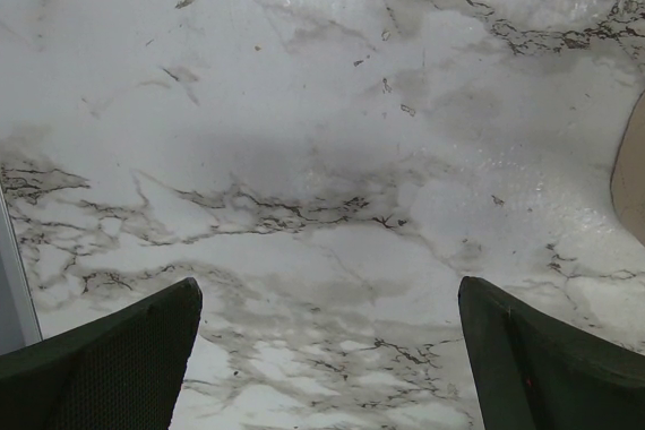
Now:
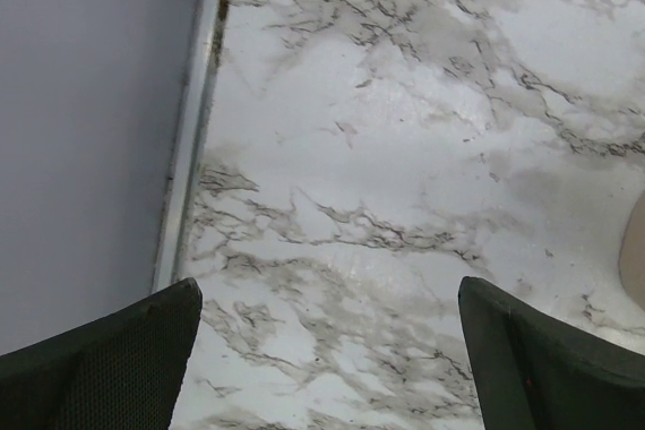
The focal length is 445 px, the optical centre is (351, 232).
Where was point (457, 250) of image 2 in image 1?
[377, 217]
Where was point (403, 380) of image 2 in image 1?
[344, 377]
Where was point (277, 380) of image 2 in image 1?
[197, 402]
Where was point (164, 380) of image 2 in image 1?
on the gripper
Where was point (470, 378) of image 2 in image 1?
[425, 362]
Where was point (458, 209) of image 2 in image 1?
[367, 164]
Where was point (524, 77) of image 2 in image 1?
out of view
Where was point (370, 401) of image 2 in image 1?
[311, 404]
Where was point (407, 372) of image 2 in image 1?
[347, 368]
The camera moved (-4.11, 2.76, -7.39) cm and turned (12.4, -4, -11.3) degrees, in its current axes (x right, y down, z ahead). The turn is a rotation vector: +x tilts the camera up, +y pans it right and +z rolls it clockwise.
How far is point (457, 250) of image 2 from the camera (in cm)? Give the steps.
Same point in image 1: (377, 217)
Lens distortion: small
With the camera's turn undone = (377, 217) rotated by (-12.4, 4, 11.3) degrees = (402, 323)
Parallax in y = 323 - 250 = 73 px
Pixels from centre = 323 - 232 = 91 px
Depth = (focal length * move down - pixels from centre * move ahead) / parallax = (445 * 2.76 - 91 * (-7.39)) / 73 = (1228.2 - (-672.49)) / 73 = 1900.69 / 73 = 26.0 cm
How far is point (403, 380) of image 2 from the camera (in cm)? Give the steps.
Same point in image 1: (344, 377)
Lens distortion: small
With the camera's turn undone = (344, 377) rotated by (-12.4, 4, 11.3) degrees = (335, 491)
Parallax in y = 491 - 380 = 111 px
Pixels from centre = 491 - 232 = 259 px
Depth = (focal length * move down - pixels from centre * move ahead) / parallax = (445 * 2.76 - 259 * (-7.39)) / 111 = (1228.2 - (-1914.01)) / 111 = 3142.21 / 111 = 28.3 cm
